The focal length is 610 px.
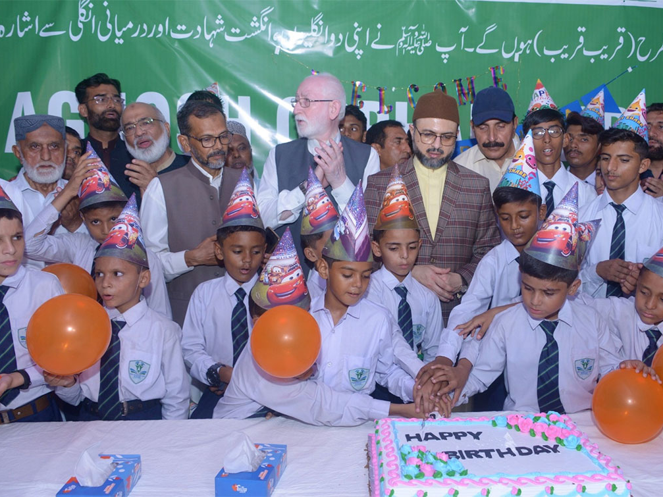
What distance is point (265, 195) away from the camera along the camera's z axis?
3.21 metres

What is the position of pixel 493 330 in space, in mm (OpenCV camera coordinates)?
(647, 329, 2430)

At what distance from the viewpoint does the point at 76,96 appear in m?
4.16

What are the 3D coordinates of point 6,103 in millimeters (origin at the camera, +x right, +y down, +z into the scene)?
(-2270, -1013, 4240)

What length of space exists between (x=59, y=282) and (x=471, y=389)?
1681 millimetres

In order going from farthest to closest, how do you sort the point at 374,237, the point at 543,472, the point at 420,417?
the point at 374,237 > the point at 420,417 > the point at 543,472

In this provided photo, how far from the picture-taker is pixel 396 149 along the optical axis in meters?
3.98

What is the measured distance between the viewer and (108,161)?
3.91m

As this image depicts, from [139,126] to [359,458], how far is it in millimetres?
2567

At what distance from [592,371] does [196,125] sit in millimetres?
2155

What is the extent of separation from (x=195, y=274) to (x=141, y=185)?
64cm

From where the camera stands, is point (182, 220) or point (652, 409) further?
point (182, 220)

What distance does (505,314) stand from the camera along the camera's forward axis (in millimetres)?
2441

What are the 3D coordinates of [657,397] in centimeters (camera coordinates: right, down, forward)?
(98, 45, 183)

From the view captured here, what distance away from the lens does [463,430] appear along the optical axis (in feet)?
5.92

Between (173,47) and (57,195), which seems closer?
(57,195)

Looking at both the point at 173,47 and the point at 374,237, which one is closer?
the point at 374,237

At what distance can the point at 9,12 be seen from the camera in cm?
420

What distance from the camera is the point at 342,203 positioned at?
303cm

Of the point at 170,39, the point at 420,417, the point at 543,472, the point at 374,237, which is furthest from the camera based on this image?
the point at 170,39

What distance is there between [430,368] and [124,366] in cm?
115

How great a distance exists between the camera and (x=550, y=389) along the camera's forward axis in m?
2.33

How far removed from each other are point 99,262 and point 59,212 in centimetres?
79
